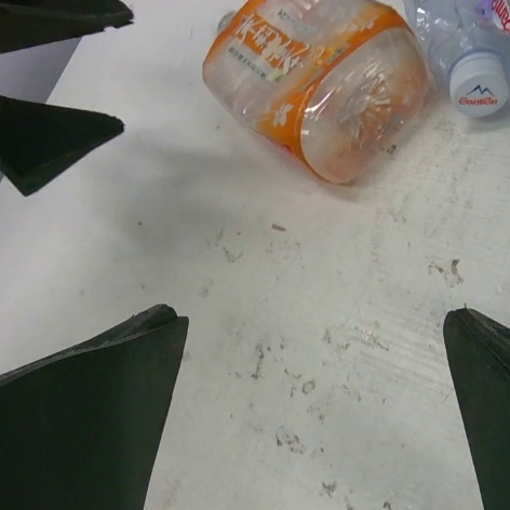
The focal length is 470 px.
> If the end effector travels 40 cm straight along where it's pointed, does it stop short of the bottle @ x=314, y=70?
No
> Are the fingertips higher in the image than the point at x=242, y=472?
Yes
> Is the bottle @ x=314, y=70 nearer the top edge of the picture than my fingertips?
Yes
